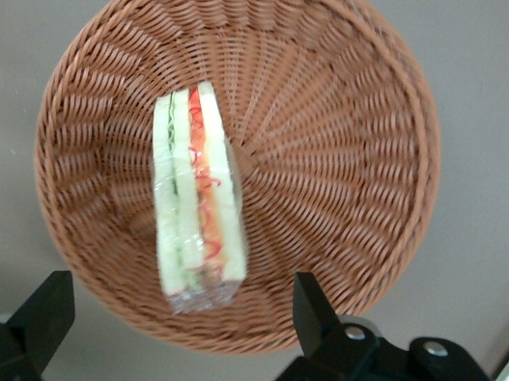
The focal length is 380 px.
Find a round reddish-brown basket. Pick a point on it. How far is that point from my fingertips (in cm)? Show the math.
Where the fingertips would meet: pixel (186, 278), depth: about 16.3 cm
Round reddish-brown basket: pixel (337, 115), depth: about 29.8 cm
Ahead = object depth - fingertip depth = 29.8 - 16.3 = 13.5 cm
Right of the fingertips: about 11.0 cm
Down from the fingertips: about -8.7 cm
Total distance = sqrt(ahead^2 + right^2 + down^2) = sqrt(13.5^2 + 11.0^2 + (-8.7)^2) = 19.5 cm
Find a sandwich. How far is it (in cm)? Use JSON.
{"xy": [197, 193], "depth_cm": 23.2}
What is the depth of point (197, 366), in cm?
35.9
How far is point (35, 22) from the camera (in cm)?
31.0
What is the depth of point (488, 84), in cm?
30.6
